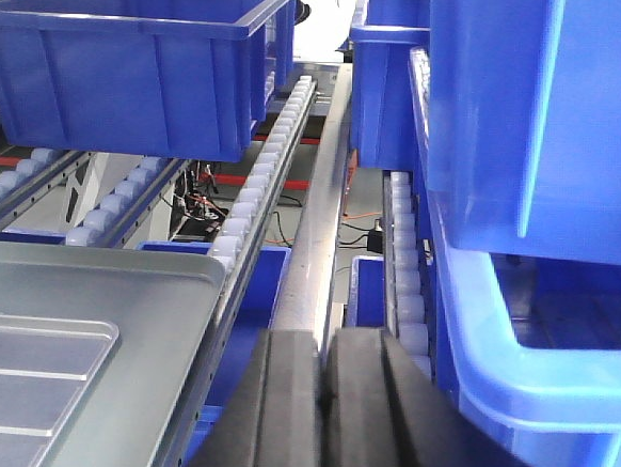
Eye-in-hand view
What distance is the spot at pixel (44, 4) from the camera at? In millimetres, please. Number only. 721
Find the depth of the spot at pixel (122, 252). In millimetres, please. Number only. 460
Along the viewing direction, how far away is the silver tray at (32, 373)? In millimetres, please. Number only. 351
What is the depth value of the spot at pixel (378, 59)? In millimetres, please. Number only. 543
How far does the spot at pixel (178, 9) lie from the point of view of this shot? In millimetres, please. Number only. 894
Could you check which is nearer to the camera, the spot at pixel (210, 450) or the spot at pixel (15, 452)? spot at pixel (210, 450)
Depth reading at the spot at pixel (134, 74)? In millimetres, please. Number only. 613
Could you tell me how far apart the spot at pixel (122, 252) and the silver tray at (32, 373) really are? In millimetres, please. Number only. 133
